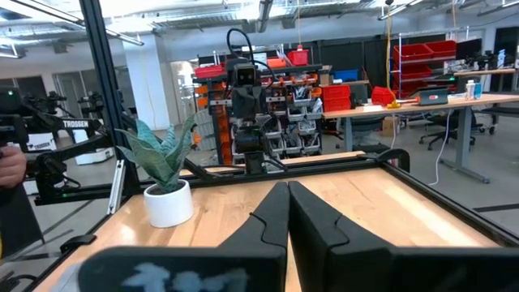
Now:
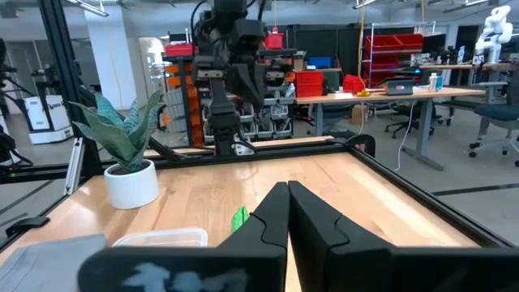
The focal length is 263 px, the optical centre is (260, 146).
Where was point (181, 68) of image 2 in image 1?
[209, 89]
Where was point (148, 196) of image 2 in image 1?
[184, 215]
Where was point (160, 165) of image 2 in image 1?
[193, 184]
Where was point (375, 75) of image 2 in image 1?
[406, 85]
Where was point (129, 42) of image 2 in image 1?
[161, 67]
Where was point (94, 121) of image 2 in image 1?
[136, 145]
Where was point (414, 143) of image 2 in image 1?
[453, 154]
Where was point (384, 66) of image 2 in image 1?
[415, 75]
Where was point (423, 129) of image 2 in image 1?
[463, 139]
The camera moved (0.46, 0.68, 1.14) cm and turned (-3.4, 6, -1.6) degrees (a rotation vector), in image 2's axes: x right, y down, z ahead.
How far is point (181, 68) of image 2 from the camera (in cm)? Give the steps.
In image 1: (209, 89)
Lens distortion: small
Corrected for the turn = (209, 89) rotated by (3.4, -6, 1.6) degrees = (181, 69)
Parallax in y = 69 - 68 = 1 px, too small to triangulate
Depth ≈ 244.2 cm
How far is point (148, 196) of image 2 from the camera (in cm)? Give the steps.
In image 1: (184, 215)
Lens distortion: small
Corrected for the turn = (184, 215) rotated by (3.4, -6, 1.6) degrees = (153, 198)
Parallax in x = 153 - 148 = 5 px, too small to triangulate
Depth ≈ 54.1 cm
